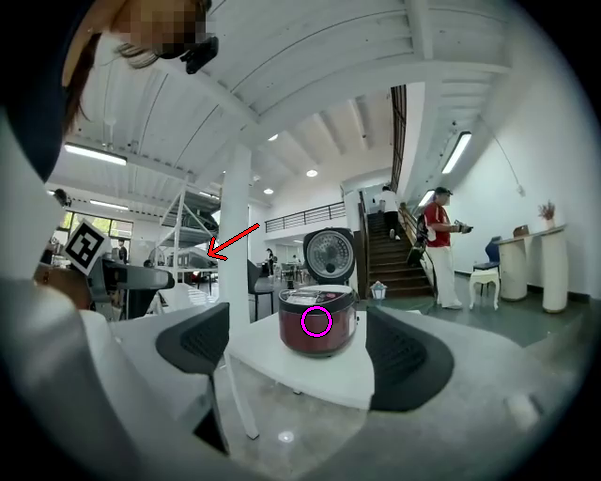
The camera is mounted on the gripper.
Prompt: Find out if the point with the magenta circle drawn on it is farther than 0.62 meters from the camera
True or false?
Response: false

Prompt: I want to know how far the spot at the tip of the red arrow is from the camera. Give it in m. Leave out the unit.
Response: 1.47

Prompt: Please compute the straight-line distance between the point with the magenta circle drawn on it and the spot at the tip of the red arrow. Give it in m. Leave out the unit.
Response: 1.56

